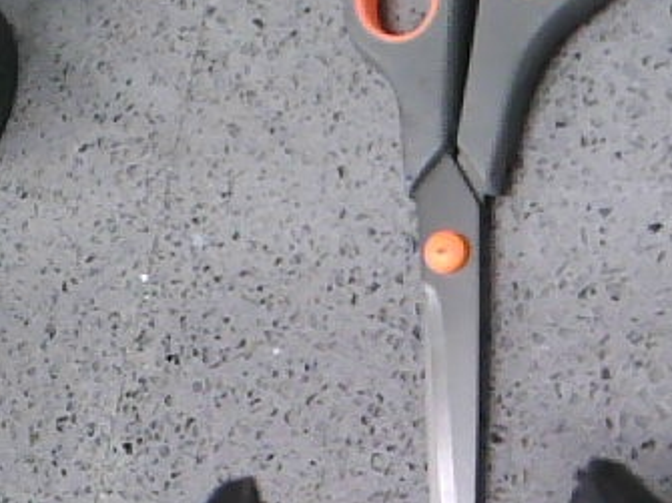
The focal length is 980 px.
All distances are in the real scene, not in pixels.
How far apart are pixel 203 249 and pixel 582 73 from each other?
0.107 metres

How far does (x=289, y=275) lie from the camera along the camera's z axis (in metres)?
0.248

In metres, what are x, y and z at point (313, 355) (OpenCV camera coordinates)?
(-0.005, 0.025, 0.238)

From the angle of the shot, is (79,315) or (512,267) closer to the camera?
(512,267)

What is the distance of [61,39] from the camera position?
1.015 ft

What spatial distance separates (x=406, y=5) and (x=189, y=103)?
0.220 feet

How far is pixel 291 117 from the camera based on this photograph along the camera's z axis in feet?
0.862

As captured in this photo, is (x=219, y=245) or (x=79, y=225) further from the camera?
(x=79, y=225)

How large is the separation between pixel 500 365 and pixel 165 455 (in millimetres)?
89

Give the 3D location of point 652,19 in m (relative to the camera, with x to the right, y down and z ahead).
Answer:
(0.074, -0.054, 0.225)

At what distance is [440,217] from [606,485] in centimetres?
12.8

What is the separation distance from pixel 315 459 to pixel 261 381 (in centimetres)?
2.5

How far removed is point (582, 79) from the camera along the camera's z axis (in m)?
0.228

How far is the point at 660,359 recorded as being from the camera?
0.200m

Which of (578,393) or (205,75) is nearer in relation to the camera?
(578,393)

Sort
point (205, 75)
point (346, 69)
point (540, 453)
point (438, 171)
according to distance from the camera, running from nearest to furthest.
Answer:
point (540, 453), point (438, 171), point (346, 69), point (205, 75)

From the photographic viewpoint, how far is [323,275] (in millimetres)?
243

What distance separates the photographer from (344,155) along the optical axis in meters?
0.252

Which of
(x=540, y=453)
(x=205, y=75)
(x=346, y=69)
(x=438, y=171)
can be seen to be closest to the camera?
(x=540, y=453)

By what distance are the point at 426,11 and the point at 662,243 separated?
3.50 inches

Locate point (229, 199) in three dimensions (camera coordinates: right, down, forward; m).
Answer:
(-0.028, -0.014, 0.263)

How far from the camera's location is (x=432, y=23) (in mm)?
238

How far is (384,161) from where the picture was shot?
24.6 cm
